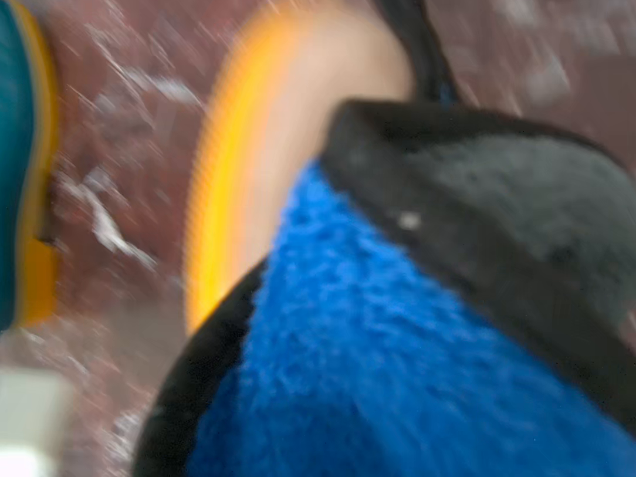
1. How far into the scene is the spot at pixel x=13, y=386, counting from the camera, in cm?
10.6 cm
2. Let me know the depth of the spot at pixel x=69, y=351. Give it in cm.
33.9 cm
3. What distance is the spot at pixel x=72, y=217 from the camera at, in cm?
31.9 cm
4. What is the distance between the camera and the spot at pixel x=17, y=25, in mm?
298 mm
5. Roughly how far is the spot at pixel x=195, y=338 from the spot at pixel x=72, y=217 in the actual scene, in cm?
29.9 cm
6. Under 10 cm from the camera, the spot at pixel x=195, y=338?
Yes
